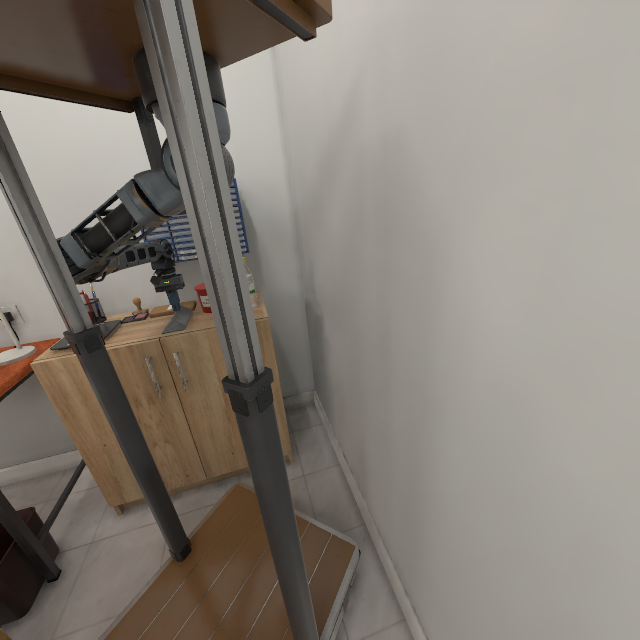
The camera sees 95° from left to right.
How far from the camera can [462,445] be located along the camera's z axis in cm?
47.6

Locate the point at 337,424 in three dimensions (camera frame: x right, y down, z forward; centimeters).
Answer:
(8.4, 49.9, 138.6)

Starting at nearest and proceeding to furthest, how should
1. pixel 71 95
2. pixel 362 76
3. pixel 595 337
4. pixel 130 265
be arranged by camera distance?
pixel 595 337
pixel 362 76
pixel 71 95
pixel 130 265

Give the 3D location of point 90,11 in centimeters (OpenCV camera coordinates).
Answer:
(-30.3, -40.8, 38.3)

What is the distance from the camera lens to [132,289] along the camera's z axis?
135.6 centimetres

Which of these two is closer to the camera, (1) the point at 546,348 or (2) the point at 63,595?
(1) the point at 546,348

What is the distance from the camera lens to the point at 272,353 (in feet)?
3.917

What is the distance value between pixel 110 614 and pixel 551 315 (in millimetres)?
1523

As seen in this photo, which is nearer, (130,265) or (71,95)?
(71,95)

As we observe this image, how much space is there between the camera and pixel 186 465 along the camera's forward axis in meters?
1.271

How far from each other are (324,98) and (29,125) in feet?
3.718

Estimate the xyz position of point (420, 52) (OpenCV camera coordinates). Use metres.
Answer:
(0.138, -0.368, 0.399)

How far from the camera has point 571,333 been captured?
0.278 metres

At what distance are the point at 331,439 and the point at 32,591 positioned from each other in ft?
4.046

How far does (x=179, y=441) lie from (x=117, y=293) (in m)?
0.733

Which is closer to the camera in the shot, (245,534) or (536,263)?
(536,263)

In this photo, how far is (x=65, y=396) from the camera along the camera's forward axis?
3.379 feet

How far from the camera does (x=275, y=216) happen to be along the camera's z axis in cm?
141.5

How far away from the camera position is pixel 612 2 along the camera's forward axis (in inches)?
8.18

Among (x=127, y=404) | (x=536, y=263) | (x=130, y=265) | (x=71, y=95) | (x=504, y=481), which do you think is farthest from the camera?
(x=130, y=265)

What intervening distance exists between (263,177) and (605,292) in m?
1.363

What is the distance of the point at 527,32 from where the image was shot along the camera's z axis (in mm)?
265

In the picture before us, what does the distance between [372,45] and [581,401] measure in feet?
2.045
